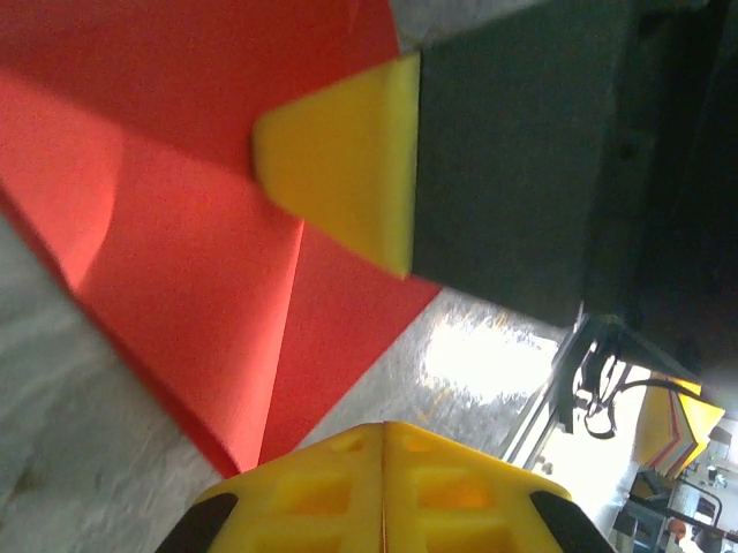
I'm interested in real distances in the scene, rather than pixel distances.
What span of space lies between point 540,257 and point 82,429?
86 millimetres

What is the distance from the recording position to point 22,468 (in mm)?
75

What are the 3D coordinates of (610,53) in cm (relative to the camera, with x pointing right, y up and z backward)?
(3.5, 3.3, -6.6)

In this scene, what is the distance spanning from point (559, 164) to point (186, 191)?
6.7 centimetres

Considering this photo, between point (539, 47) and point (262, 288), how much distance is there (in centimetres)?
7.3

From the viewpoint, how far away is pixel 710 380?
2.89 inches

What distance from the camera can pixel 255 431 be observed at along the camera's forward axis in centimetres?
11.2

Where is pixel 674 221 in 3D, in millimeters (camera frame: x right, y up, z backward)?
(54, 10, -81)

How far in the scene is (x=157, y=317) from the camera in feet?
0.284

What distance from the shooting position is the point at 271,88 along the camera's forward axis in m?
0.095

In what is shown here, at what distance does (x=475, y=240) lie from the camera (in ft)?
0.248

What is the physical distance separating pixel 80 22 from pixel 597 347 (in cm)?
36.1

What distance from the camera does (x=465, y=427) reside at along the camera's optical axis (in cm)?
20.6

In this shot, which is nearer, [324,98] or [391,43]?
[324,98]

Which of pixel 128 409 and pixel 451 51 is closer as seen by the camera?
pixel 451 51

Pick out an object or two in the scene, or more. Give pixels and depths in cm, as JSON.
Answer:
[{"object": "paper", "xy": [197, 230], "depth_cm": 8.9}]

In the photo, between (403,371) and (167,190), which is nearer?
(167,190)

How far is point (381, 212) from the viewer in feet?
0.244
